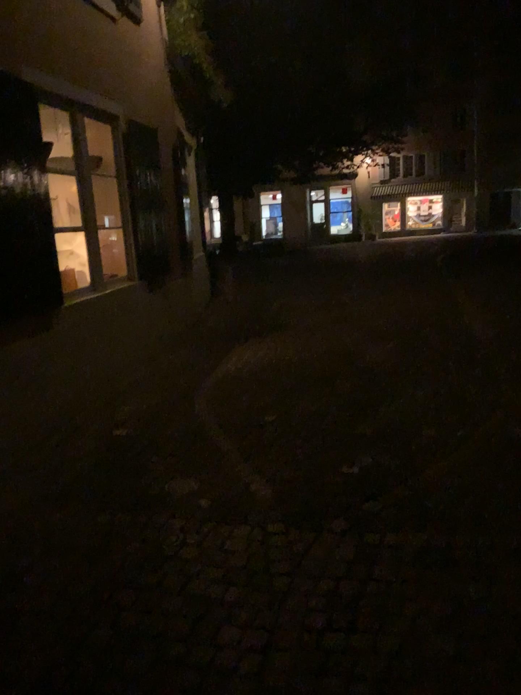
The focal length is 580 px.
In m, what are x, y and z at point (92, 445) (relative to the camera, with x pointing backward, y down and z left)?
(-3.71, 0.67, 1.07)

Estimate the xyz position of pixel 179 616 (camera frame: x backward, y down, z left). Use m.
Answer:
(-2.16, 1.03, 0.30)

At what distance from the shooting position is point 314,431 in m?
3.78

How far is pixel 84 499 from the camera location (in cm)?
302

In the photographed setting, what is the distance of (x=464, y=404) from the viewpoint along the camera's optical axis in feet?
13.2

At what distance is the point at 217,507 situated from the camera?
2.91 m

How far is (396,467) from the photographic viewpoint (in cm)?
320

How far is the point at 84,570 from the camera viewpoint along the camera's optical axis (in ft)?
8.03

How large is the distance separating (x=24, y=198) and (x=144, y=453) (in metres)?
1.74

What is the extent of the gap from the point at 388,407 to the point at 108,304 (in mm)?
2423

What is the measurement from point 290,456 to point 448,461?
0.89 m

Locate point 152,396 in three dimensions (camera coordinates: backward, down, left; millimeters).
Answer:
(-4570, 445, 847)

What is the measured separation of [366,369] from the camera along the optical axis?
4.96m

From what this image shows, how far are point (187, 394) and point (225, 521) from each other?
6.41 feet

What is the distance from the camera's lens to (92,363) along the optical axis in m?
4.53

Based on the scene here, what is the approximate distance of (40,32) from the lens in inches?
153
